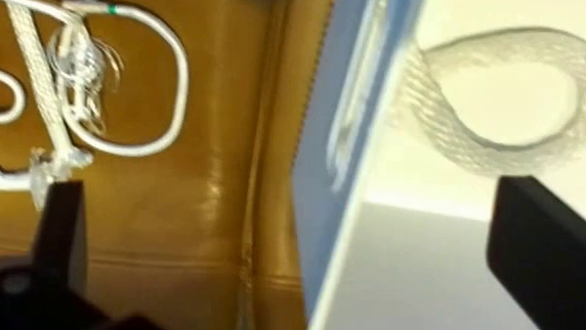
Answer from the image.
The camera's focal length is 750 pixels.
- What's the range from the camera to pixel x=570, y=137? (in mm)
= 499
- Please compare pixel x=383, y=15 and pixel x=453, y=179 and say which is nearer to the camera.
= pixel x=383, y=15
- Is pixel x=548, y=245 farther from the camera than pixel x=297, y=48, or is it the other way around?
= pixel x=297, y=48
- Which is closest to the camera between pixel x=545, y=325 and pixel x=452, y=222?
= pixel x=545, y=325
